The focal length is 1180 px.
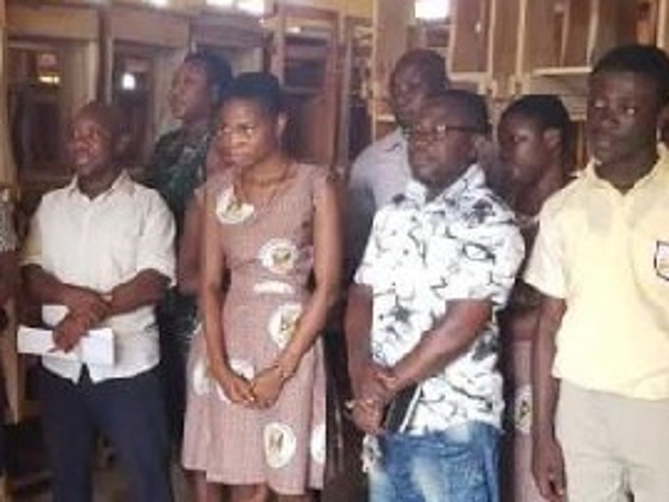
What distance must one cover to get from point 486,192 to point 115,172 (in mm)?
1178

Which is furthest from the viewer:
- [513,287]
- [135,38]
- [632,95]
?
[135,38]

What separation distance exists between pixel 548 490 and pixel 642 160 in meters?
0.78

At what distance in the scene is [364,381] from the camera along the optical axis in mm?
2813

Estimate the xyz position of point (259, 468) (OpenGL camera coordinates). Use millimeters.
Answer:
(-193, -565, -3027)

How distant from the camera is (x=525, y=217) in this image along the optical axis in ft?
10.1

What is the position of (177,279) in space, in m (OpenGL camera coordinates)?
(-0.45, -0.08, -3.36)

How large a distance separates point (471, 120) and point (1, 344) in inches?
67.7

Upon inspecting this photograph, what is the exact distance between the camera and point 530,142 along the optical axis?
308 cm

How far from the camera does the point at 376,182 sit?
350cm

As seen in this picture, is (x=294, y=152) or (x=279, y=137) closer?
(x=279, y=137)

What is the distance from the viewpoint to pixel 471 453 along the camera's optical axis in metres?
2.72

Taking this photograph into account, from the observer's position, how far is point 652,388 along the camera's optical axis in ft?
8.02

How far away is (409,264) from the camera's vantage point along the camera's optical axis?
2707 mm

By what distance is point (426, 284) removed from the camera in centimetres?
269

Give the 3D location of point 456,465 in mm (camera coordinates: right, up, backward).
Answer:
(277, -493, -2717)

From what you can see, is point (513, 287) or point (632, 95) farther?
point (513, 287)

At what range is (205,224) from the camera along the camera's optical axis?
3.13 meters

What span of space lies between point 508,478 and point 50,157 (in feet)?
8.43

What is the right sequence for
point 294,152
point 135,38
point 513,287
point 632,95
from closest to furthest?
point 632,95
point 513,287
point 135,38
point 294,152

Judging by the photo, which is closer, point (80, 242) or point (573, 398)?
point (573, 398)

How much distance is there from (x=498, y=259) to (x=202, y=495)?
1.35 m

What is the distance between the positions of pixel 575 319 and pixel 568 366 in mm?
102
